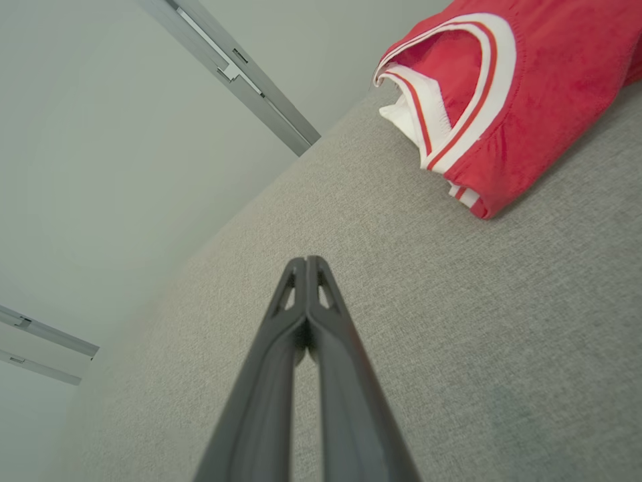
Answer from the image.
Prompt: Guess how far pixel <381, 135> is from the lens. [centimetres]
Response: Pixel <381, 135> sits about 31.5 centimetres away.

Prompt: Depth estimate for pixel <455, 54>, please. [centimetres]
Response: It's 22.9 centimetres away.

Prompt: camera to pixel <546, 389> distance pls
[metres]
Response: 0.141 metres or so.

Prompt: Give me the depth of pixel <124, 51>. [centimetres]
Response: It's 46.7 centimetres away.

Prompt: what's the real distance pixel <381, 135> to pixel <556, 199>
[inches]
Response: The distance is about 6.7 inches.

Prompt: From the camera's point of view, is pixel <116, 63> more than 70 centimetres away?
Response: no

